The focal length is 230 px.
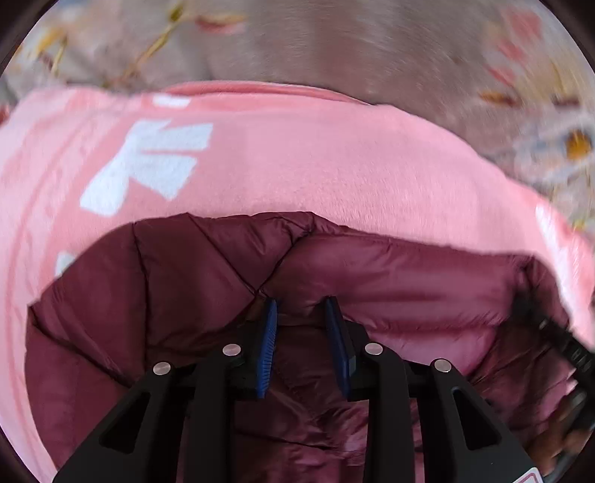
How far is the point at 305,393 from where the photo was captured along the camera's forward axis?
0.09 m

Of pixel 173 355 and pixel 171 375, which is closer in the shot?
pixel 171 375

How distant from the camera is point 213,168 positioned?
14.3cm

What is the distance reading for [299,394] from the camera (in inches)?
3.66

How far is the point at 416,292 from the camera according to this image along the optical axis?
0.12 meters

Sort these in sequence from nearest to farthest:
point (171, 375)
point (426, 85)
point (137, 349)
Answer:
point (171, 375) → point (137, 349) → point (426, 85)

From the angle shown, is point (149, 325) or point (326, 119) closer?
point (149, 325)

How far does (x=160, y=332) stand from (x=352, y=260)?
9.9 cm

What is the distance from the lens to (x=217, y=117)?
167 mm

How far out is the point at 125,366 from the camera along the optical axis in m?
0.08

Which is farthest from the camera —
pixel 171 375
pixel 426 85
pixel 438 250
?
pixel 426 85

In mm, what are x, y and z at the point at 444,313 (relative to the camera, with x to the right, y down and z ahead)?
(92, 44, 119)

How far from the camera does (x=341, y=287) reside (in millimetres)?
111

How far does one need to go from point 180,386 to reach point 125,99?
28.7cm

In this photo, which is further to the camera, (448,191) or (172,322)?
(448,191)

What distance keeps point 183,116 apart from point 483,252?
0.28 metres

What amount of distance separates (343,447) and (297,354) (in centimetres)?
5.9

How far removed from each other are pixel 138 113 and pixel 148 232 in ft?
0.52

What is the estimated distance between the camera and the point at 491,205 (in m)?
0.16

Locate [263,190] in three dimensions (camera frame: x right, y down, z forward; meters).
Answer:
(-0.021, -0.032, 0.141)

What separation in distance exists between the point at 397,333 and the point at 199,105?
0.24 meters

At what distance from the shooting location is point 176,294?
95mm

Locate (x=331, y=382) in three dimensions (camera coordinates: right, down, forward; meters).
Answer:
(0.016, 0.064, 0.092)
